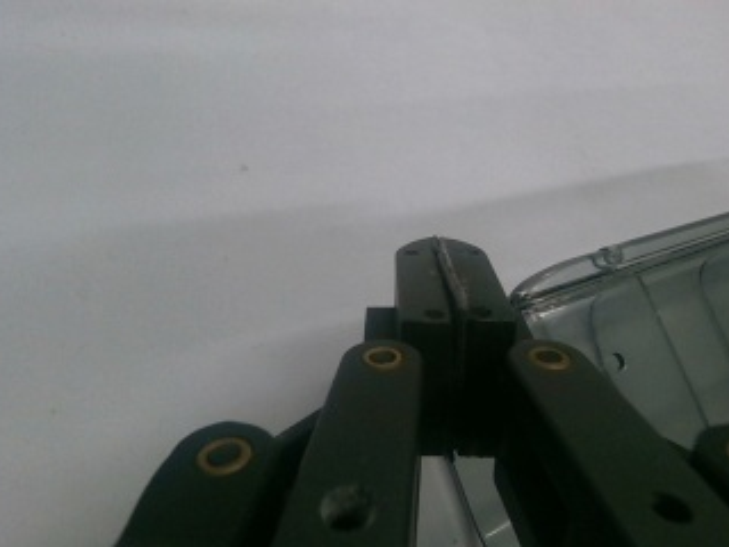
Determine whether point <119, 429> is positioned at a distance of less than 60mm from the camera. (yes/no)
no
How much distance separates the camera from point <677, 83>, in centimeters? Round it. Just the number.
22
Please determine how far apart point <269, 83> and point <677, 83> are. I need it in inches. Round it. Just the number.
8
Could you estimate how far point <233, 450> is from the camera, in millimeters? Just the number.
61
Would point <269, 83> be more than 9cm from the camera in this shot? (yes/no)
yes
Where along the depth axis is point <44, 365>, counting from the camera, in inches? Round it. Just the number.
4
